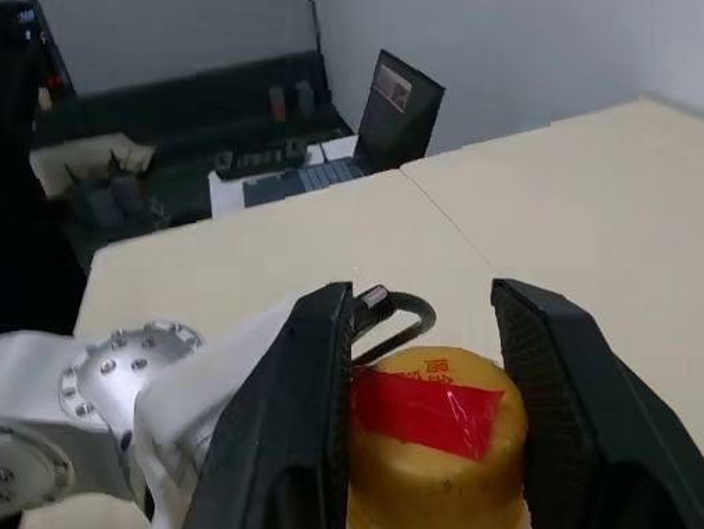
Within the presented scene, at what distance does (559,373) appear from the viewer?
0.069m

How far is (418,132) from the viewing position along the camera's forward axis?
0.866m

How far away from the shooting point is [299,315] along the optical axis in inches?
3.20

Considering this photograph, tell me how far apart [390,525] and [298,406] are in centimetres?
2.8

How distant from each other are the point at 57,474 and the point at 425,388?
0.187 m

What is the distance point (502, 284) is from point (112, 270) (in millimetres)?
590

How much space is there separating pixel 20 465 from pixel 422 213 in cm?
45.0

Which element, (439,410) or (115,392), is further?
(115,392)

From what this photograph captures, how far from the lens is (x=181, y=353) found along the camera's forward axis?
22.2 cm

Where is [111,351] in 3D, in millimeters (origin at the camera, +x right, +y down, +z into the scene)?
(-96, 35, 220)

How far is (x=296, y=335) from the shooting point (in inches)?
2.96

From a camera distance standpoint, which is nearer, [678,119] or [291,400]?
[291,400]

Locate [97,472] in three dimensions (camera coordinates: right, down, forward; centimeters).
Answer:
(-9.6, 7.8, 20.8)

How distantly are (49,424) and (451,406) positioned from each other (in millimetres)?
176

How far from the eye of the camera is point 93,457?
0.203 metres

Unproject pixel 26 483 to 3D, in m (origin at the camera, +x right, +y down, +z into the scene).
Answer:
(-0.121, 0.082, 0.206)

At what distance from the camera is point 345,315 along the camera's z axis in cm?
8.2

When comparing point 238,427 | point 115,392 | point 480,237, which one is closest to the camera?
point 238,427

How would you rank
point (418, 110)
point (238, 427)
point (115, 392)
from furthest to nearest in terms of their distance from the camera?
point (418, 110) > point (115, 392) > point (238, 427)

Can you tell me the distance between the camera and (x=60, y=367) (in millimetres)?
220

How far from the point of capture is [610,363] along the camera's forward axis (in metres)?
0.069

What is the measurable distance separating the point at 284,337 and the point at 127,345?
0.556 ft

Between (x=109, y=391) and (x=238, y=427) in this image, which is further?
(x=109, y=391)
